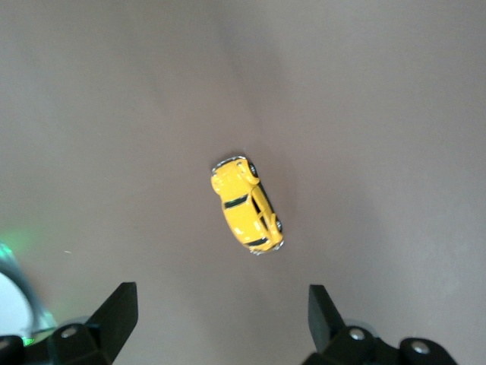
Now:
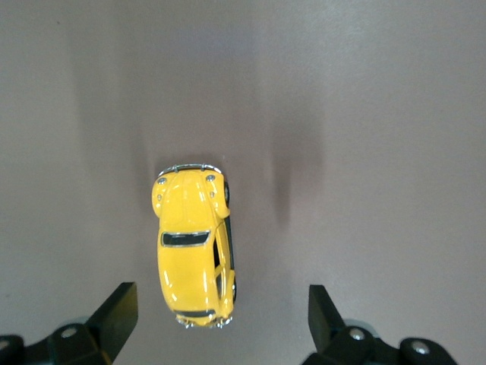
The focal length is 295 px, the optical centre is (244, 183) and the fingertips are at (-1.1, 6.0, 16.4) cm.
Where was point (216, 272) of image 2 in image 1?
[259, 215]
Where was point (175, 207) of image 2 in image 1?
[226, 187]
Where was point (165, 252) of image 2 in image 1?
[227, 212]
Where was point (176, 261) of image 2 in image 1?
[234, 215]
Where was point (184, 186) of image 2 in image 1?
[227, 173]
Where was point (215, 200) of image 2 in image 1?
[246, 175]
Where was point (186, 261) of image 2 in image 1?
[239, 214]
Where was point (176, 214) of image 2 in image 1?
[227, 190]
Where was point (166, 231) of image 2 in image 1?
[225, 201]
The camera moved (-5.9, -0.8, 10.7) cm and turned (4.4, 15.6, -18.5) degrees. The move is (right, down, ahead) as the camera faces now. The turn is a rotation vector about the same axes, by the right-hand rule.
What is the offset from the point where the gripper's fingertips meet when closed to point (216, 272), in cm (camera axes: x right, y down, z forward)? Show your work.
In image 1: (259, 215)
Lens distortion: small
Corrected for the turn = (259, 215) rotated by (-4.4, -15.6, 18.5) degrees = (163, 229)
Parallax in x = 163 - 216 = -53 px
Pixels from centre = 163 - 244 = -81 px
Depth = (focal length × move right - pixels from centre × move ahead) / parallax = (295 × (-5.9) - (-81) × 10.7) / (-53) = (-1740.5 - (-866.7)) / (-53) = -873.8 / (-53) = 16.5 cm
Right of the camera = (x - centre x) × depth / focal length = (216 - 244) × 16.5 / 295 = -1.6 cm
Down from the camera = (y - centre y) × depth / focal length = (272 - 183) × 16.5 / 295 = 5.0 cm
From the fingertips = (right, down, depth) - fingertips = (-1.6, 5.0, 16.5) - (-1.1, 6.0, 16.4) = (-0.5, -1.0, 0.1) cm
Would the fingertips close on that exact spot? yes
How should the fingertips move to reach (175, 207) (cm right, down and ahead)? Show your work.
In image 1: (226, 187)
Lens distortion: small
Corrected for the turn = (226, 187) rotated by (-4.4, -15.6, 18.5) degrees = (139, 191)
Parallax in x = 139 - 175 = -36 px
Pixels from centre = 139 - 244 = -105 px
Depth = (focal length × move right - pixels from centre × move ahead) / parallax = (295 × (-5.9) - (-105) × 10.7) / (-36) = (-1740.5 - (-1123.5)) / (-36) = -617 / (-36) = 17.1 cm
Right of the camera = (x - centre x) × depth / focal length = (175 - 244) × 17.1 / 295 = -4.0 cm
Down from the camera = (y - centre y) × depth / focal length = (207 - 183) × 17.1 / 295 = 1.4 cm
From the fingertips = (right, down, depth) - fingertips = (-4.0, 1.4, 17.1) - (-1.1, 6.0, 16.4) = (-2.9, -4.6, 0.7) cm
Would the fingertips close on that exact spot? no
